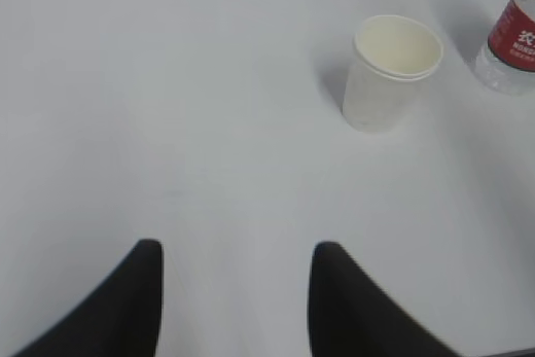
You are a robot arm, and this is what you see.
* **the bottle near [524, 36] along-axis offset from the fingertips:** 34.7 cm.
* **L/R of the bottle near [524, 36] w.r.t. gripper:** Right.
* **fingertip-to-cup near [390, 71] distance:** 30.8 cm.
